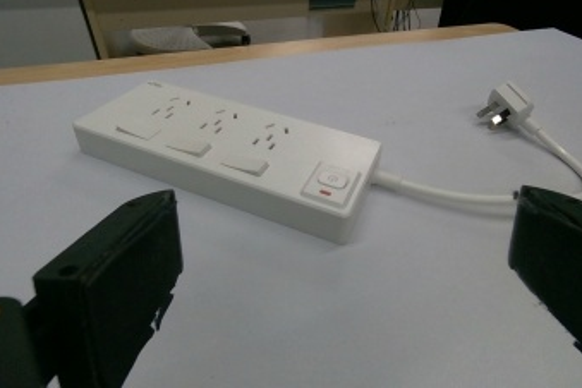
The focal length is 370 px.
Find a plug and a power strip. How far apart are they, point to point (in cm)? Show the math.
Plug: pixel (509, 109), depth ≈ 32.8 cm
Power strip: pixel (277, 165), depth ≈ 24.8 cm
Gap across the image ≈ 20.6 cm
Depth gap = 32.8 − 24.8 = 8.0 cm
Total distance = √(gap across the image² + depth gap²) = √(20.6² + 8.0²) = 22.1 cm
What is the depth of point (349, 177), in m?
0.243
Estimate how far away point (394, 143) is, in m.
0.321
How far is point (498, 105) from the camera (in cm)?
33.7
